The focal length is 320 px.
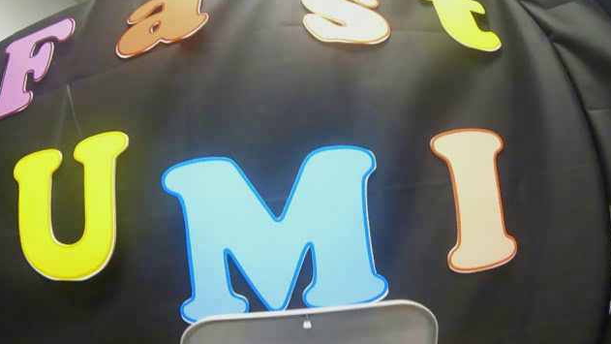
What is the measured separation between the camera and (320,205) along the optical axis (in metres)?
0.47

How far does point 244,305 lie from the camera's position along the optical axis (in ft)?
1.40

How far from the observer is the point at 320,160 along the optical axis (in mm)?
492

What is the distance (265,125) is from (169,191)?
0.20m

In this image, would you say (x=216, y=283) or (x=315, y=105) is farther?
(x=315, y=105)

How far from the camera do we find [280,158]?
49.1cm

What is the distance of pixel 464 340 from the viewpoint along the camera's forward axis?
0.43 m

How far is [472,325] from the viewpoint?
0.44 metres

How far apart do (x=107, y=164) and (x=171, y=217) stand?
0.18 meters

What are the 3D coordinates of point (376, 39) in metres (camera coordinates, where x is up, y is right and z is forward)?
(0.310, 0.135, 0.560)

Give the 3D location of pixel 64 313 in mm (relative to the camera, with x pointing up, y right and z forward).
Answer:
(-270, -471, 393)

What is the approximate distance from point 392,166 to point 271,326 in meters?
0.38

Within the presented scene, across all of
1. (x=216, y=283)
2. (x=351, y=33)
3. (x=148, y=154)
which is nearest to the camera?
(x=216, y=283)

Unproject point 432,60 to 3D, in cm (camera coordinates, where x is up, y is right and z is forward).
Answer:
(26.9, 24.9, 55.6)

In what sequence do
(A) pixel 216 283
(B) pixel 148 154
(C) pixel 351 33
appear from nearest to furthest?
(A) pixel 216 283, (B) pixel 148 154, (C) pixel 351 33

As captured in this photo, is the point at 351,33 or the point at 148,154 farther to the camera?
the point at 351,33

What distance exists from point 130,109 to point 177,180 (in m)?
0.20

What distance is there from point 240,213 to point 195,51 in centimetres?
37.3

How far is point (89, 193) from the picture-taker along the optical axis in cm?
45.6

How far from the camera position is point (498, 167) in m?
0.51

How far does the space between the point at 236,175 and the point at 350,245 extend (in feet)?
0.71

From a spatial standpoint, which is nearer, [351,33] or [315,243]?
[315,243]

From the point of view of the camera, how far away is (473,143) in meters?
0.52
